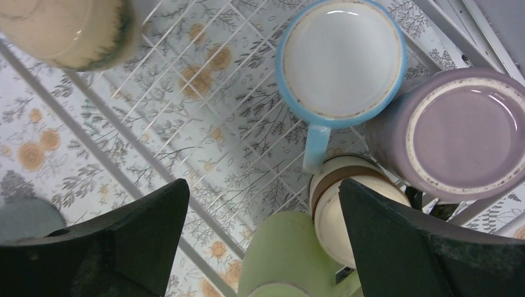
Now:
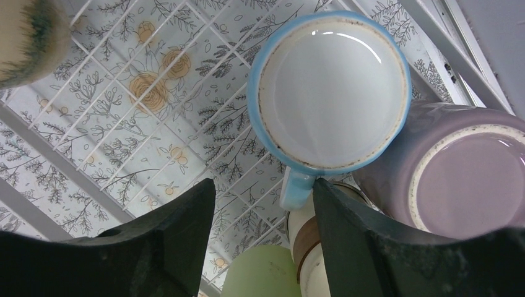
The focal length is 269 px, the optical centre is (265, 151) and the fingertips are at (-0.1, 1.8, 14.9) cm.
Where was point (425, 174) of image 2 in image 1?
[419, 121]
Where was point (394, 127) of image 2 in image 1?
[392, 82]
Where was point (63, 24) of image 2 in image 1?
[137, 24]
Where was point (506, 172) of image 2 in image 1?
[493, 121]
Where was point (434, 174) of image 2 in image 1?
[428, 122]
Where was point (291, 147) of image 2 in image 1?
[309, 101]
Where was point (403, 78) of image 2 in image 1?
[397, 42]
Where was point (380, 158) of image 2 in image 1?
[382, 112]
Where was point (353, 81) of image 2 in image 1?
[357, 48]
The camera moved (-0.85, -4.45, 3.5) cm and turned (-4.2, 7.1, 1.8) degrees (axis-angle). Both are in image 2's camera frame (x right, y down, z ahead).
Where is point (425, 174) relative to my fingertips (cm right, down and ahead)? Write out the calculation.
Match in image 1: (419, 121)
Lens distortion: small
With the camera's turn undone = (419, 121) rotated by (4.2, -7.1, -1.8) degrees = (378, 99)
Parallax in y = 99 − 174 = -75 px
Pixels from centre = 99 − 151 = -52 px
Depth = (focal length × move down − pixels from centre × move ahead) ÷ parallax = (269 × (-4.45) − (-52) × 3.5) ÷ (-75) = (-1197.05 − (-182)) ÷ (-75) = -1015.05 ÷ (-75) = 13.5 cm
Right of the camera = (x − centre x) × depth ÷ focal length = (425 − 265) × 13.5 ÷ 269 = 8.0 cm
Down from the camera = (y − centre y) × depth ÷ focal length = (174 − 151) × 13.5 ÷ 269 = 1.2 cm
From the fingertips = (right, down, depth) − fingertips = (8.0, 1.2, 13.5) − (-0.1, 1.8, 14.9) = (8.1, -0.6, -1.4) cm
If I closed now, would that point be between the fingertips? no
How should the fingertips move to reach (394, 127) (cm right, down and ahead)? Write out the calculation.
Match in image 1: (392, 82)
Lens distortion: small
With the camera's turn undone = (392, 82) rotated by (4.2, -7.1, -1.8) degrees = (353, 61)
Parallax in y = 61 − 127 = -66 px
Pixels from centre = 61 − 151 = -90 px
Depth = (focal length × move down − pixels from centre × move ahead) ÷ parallax = (269 × (-4.45) − (-90) × 3.5) ÷ (-66) = (-1197.05 − (-315)) ÷ (-66) = -882.05 ÷ (-66) = 13.4 cm
Right of the camera = (x − centre x) × depth ÷ focal length = (394 − 265) × 13.4 ÷ 269 = 6.4 cm
Down from the camera = (y − centre y) × depth ÷ focal length = (127 − 151) × 13.4 ÷ 269 = -1.2 cm
From the fingertips = (right, down, depth) − fingertips = (6.4, -1.2, 13.4) − (-0.1, 1.8, 14.9) = (6.5, -3.0, -1.5) cm
If I closed now, would that point be between the fingertips? no
